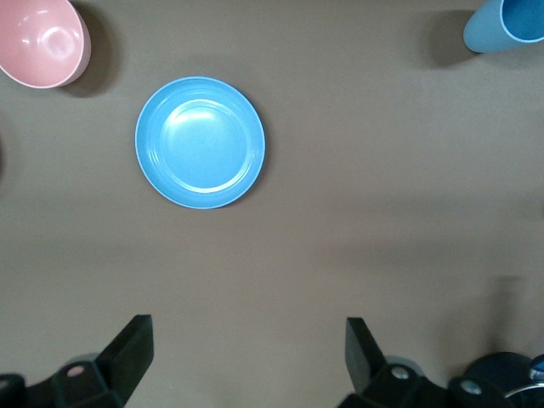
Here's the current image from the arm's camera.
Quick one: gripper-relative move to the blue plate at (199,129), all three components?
Left by 10.3 cm, up by 13.7 cm, forward by 37.1 cm
